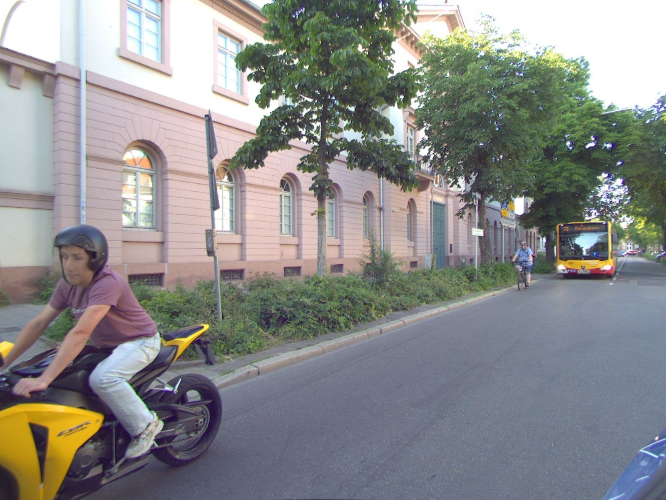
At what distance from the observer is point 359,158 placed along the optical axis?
9.94 m

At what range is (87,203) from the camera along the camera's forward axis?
10.1 metres

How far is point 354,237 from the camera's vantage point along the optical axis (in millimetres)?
20114

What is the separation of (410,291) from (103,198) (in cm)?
846

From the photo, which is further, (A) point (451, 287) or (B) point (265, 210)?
(B) point (265, 210)

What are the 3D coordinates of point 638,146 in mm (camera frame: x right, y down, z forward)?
(19806, -6490, 27295)

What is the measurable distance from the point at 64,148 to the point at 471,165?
1480 centimetres

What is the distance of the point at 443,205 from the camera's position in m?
30.1

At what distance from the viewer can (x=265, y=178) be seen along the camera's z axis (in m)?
15.1

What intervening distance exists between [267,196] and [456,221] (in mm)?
19725

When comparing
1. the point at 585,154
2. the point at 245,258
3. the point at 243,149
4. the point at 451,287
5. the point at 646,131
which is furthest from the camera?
the point at 585,154

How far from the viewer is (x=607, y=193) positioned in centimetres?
4944

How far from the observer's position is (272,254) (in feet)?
50.6

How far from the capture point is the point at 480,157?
17.9m

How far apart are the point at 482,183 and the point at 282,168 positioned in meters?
8.14

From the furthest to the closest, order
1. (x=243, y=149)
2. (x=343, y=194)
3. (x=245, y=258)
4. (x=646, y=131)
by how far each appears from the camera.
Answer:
(x=646, y=131) → (x=343, y=194) → (x=245, y=258) → (x=243, y=149)

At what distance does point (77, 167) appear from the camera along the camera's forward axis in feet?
32.4

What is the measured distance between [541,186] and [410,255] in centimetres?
1579

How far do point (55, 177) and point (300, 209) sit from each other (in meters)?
9.03

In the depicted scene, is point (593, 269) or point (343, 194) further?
point (593, 269)

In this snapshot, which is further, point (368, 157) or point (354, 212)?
point (354, 212)

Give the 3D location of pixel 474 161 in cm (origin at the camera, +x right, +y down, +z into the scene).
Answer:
(577, -346, 1699)

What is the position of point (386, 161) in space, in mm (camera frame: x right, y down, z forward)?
(1102, -1777, 8630)
